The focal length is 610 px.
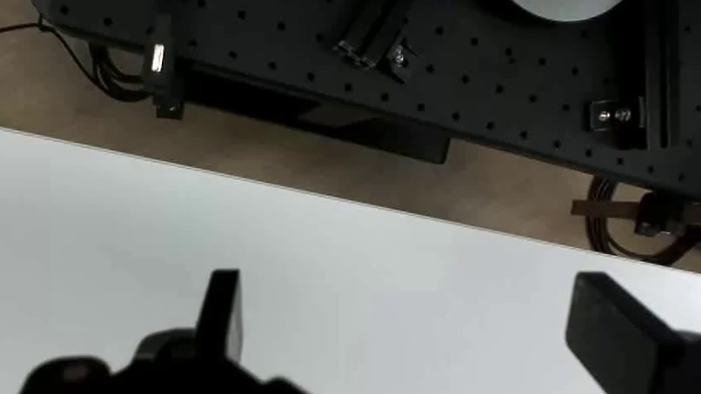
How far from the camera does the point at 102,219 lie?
1.555ft

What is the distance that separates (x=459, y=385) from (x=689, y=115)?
30.3cm

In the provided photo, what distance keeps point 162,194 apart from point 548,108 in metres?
0.32

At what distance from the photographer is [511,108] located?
19.95 inches

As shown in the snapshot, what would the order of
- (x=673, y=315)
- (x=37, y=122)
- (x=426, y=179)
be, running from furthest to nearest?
(x=426, y=179), (x=37, y=122), (x=673, y=315)

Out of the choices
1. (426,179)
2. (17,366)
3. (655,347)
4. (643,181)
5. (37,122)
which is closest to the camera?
(655,347)

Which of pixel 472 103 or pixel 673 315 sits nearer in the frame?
pixel 472 103

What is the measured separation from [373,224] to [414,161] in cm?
86.5

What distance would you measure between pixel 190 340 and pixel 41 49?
1.25m

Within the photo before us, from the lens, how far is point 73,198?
0.47 meters

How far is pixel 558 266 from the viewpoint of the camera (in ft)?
1.91

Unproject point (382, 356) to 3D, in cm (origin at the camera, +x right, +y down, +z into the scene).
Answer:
(2.8, 14.2, 54.4)

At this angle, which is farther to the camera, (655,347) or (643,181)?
(643,181)

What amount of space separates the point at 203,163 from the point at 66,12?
853 millimetres

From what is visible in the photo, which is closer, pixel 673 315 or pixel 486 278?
pixel 486 278

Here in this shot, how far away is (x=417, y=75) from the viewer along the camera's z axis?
19.07 inches

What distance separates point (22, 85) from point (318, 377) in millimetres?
964

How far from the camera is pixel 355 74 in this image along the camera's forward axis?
471mm

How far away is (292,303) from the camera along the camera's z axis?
51.9 cm

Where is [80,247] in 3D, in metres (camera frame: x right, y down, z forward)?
(-0.216, 0.040, 0.471)

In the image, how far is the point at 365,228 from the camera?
1.744ft

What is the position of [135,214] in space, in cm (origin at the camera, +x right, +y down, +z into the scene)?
(-17.4, 1.4, 48.1)

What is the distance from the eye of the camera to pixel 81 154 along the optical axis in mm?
467
